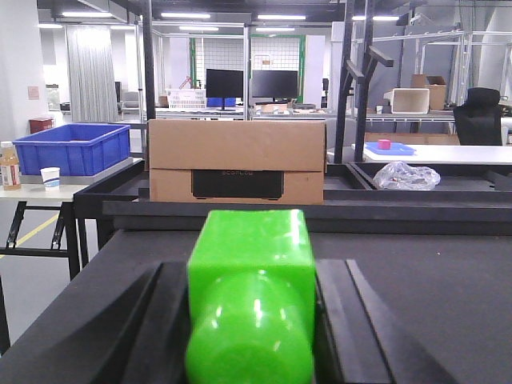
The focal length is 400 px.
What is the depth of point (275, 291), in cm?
8.6
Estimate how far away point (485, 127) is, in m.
2.720
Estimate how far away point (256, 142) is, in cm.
99.4
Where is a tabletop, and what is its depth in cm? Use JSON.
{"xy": [67, 191], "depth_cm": 145.9}
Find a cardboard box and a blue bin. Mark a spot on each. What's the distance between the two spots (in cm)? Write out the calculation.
Cardboard box: pixel (236, 159), depth ~ 100.2 cm
Blue bin: pixel (72, 148), depth ~ 151.5 cm
Gap across the image ~ 63.6 cm
Depth gap = 151.5 - 100.2 = 51.3 cm
Total distance = sqrt(gap across the image**2 + depth gap**2) = sqrt(63.6**2 + 51.3**2) = 81.7 cm
